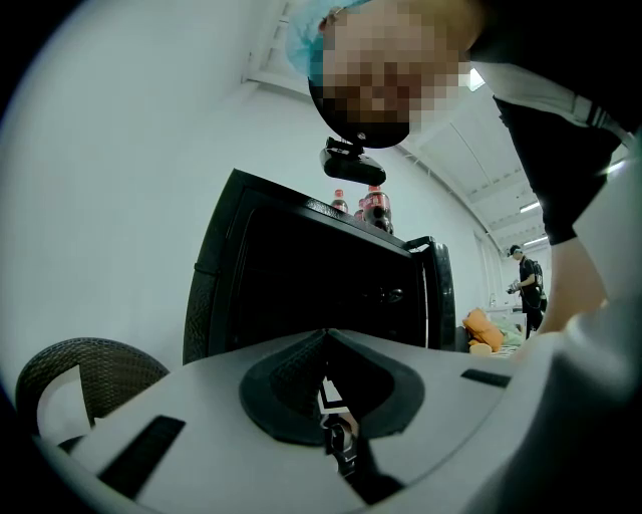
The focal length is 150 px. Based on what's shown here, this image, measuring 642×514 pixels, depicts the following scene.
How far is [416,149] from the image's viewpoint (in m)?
1.41

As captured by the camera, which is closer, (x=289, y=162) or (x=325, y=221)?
(x=325, y=221)

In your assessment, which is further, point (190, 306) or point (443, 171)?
point (443, 171)

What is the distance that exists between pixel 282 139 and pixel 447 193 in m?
2.60

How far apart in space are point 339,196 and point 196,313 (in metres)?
0.48

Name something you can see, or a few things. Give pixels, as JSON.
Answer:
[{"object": "black fridge", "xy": [300, 292]}]

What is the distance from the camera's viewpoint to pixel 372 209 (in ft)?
0.97

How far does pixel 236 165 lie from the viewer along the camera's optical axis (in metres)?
0.72

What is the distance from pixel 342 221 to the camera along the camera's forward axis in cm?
19.8

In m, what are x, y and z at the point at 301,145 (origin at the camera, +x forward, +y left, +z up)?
(0.952, 0.144, 0.795)

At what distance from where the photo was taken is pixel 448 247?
147.0cm

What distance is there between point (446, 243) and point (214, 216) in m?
2.08

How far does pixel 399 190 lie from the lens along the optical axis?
1292 mm

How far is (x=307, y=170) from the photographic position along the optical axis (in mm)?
912

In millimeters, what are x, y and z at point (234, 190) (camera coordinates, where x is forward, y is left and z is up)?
(131, 87, 64)

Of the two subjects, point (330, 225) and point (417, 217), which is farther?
point (417, 217)

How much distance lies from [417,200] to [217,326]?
1.82 m

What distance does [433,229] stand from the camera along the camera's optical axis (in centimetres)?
139.7
